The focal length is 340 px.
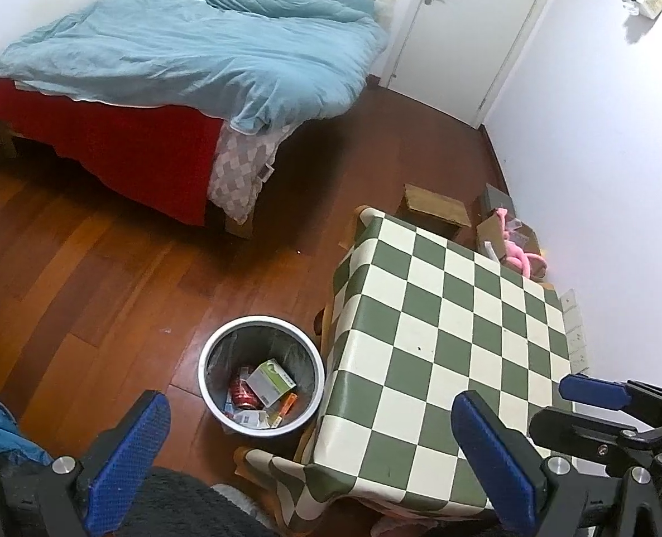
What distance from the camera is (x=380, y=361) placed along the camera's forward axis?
0.53 meters

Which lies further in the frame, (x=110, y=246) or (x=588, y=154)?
(x=588, y=154)

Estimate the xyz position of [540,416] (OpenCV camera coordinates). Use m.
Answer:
(0.098, 0.066, 0.126)

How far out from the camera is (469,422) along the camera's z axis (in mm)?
101

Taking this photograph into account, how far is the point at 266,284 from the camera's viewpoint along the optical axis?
3.524ft

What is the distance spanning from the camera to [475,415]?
9.9 cm

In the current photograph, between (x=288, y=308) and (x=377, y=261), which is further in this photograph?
(x=288, y=308)

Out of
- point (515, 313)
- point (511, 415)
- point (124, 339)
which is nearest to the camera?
point (511, 415)

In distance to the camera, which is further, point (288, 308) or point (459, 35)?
point (459, 35)

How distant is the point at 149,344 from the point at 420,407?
0.73 meters

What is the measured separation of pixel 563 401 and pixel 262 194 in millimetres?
1221

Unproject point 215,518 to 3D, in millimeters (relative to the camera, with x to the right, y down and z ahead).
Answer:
(-136, 301, 316)

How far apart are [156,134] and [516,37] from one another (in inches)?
103.82

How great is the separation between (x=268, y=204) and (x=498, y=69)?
2.27 meters

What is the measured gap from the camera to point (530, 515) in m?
0.06

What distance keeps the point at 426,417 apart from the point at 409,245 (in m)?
0.36

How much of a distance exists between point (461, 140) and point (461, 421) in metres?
2.64

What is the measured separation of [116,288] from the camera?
2.972 ft

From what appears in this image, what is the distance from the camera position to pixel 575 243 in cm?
114.5

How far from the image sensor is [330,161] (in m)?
1.60

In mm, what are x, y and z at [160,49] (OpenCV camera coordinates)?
(-485, -663, 769)

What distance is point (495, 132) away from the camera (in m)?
2.28

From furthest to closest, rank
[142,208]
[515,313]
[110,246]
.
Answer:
[142,208] → [110,246] → [515,313]
